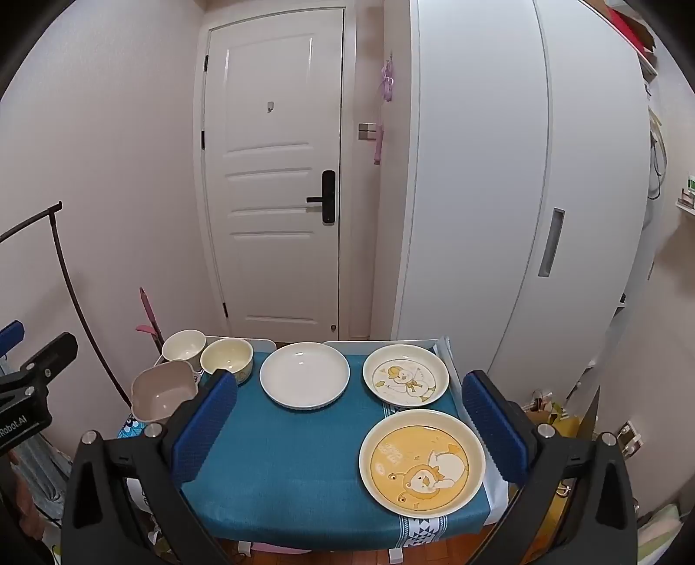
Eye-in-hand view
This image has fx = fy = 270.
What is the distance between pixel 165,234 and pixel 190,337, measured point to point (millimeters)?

716 mm

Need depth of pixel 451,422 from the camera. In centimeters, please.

36.3 cm

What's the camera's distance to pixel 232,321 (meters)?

1.532 m

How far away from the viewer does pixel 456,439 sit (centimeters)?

34.7 cm

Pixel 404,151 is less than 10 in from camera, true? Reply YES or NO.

NO

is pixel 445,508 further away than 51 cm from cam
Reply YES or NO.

NO

